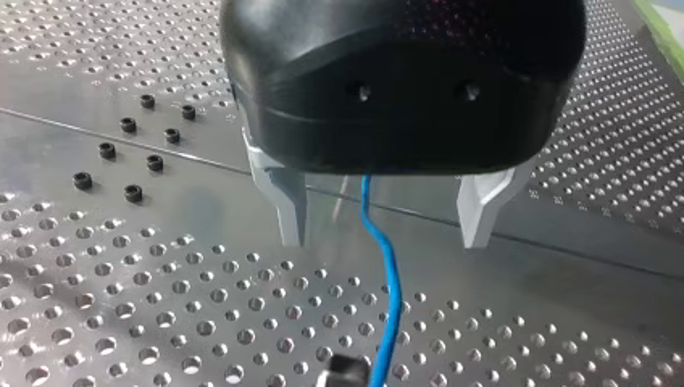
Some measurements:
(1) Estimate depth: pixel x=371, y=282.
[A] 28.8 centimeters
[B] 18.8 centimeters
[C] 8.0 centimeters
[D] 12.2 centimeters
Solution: A
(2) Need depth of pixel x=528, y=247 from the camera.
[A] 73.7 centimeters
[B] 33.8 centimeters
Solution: B
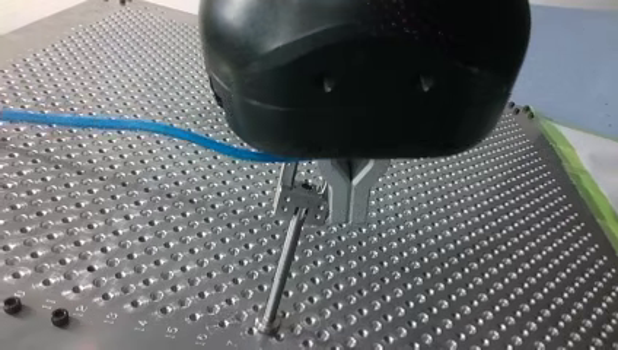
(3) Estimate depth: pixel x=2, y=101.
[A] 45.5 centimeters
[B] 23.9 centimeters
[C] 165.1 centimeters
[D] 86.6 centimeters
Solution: A
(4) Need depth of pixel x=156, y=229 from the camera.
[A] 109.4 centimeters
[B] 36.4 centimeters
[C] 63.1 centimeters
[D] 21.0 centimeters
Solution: B
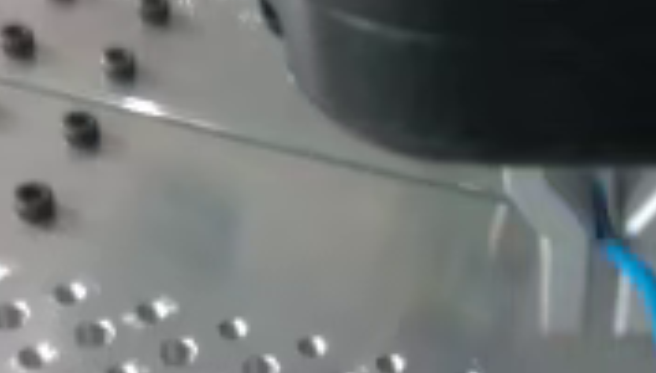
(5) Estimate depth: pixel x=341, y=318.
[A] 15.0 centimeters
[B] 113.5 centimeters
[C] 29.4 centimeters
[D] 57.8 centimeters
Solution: C
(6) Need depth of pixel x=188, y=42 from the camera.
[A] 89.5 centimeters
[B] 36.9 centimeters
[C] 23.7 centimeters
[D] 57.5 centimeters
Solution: B
